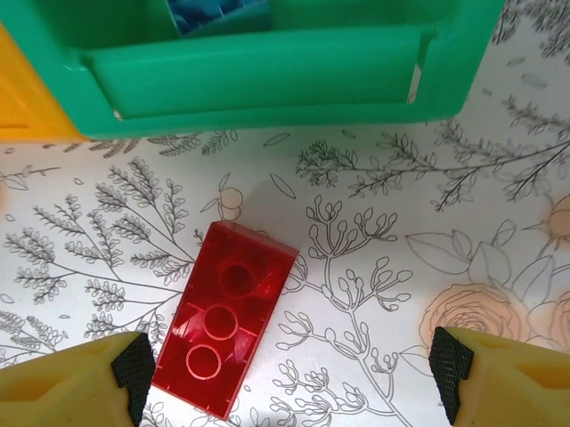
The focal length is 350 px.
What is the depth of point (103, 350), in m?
0.08
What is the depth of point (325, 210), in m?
0.14
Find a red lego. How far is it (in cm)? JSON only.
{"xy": [242, 267], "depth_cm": 12.2}
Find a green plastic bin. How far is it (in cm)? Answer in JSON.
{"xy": [323, 61], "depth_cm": 9.5}
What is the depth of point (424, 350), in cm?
13.5
